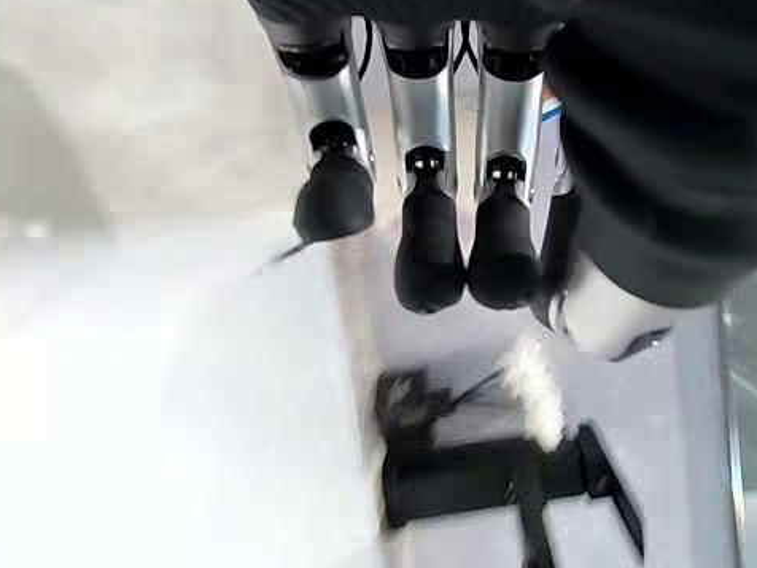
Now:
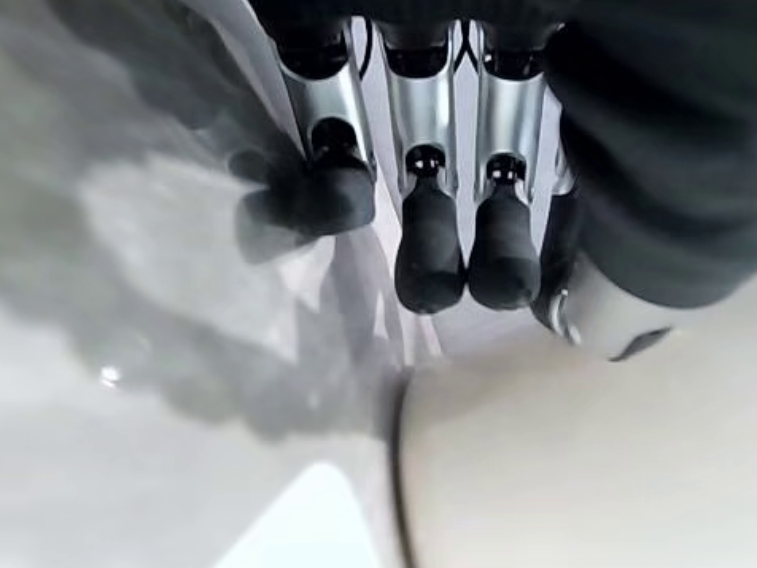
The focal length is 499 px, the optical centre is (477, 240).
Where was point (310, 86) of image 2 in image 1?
on the gripper
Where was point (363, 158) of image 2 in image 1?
on the gripper
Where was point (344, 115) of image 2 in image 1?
on the gripper
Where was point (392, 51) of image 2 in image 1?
on the gripper
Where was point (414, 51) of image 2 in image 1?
on the gripper
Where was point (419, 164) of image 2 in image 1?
on the gripper
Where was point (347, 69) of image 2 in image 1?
on the gripper
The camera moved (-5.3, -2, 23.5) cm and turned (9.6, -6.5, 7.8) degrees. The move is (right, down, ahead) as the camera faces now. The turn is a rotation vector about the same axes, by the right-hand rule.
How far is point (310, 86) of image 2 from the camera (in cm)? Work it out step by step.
Match in image 1: it moves with the camera, so can't triangulate
Estimated depth ≈ 11.7 cm
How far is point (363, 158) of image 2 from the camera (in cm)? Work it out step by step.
Match in image 1: it moves with the camera, so can't triangulate
Estimated depth ≈ 13.4 cm
